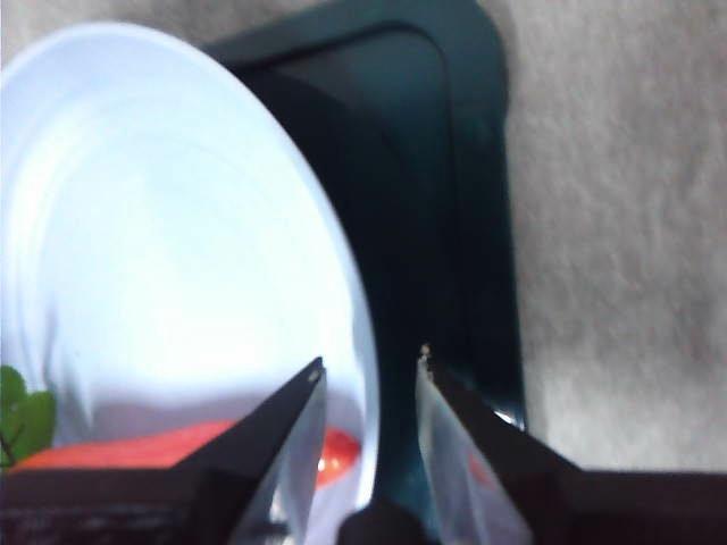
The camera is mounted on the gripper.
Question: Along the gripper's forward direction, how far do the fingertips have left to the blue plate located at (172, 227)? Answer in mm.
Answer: 64

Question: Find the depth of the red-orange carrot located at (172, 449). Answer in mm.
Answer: 155

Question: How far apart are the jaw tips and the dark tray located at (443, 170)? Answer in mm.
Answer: 59

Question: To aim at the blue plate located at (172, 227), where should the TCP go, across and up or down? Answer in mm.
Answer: 69 left, then 23 up

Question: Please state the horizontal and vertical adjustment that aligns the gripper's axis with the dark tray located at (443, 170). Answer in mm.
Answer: 18 right, then 48 up

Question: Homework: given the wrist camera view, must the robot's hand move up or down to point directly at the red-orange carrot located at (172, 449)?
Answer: down

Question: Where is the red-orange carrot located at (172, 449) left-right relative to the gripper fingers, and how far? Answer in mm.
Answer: 61 left

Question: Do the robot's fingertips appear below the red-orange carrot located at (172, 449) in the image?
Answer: no

